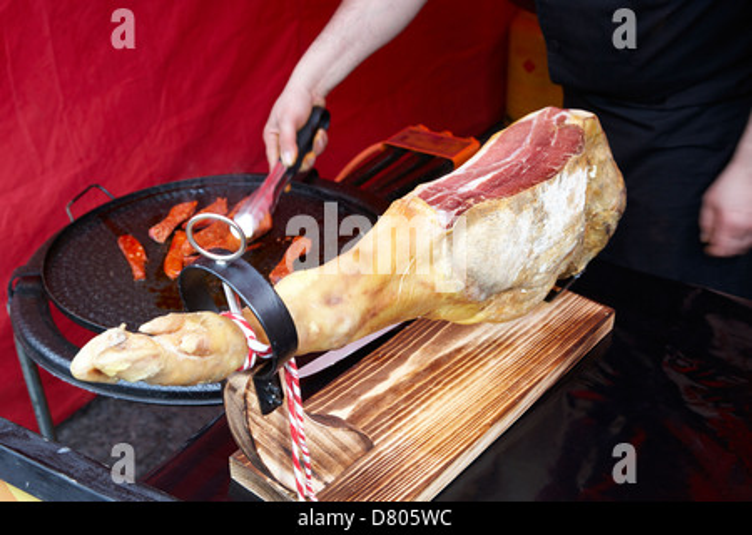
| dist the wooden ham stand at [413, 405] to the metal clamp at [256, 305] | 14 inches |
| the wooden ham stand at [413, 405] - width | 7 inches |
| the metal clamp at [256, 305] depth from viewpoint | 37 inches |
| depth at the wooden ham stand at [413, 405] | 48 inches |
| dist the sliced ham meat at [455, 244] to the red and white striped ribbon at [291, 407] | 10 inches |
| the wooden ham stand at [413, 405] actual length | 19 inches |
